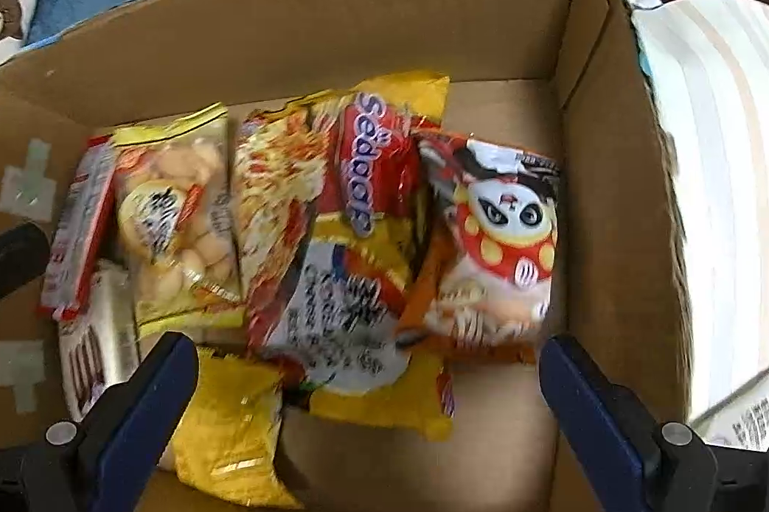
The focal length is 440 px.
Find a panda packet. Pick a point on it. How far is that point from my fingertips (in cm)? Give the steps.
Where the fingertips would meet: at (375, 343), depth ≈ 12.9 cm
Panda packet: at (478, 301), depth ≈ 18.0 cm
Ahead = object depth - fingertip depth = 18.0 - 12.9 = 5.1 cm
Right of the fingertips ≈ 4.4 cm
Down from the fingertips ≈ -0.3 cm
Straight-line distance = √(ahead² + right² + down²) = √(5.1² + 4.4² + (-0.3)²) = 6.7 cm
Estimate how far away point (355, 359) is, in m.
0.195
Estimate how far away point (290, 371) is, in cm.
20.7
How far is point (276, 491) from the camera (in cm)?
19.8
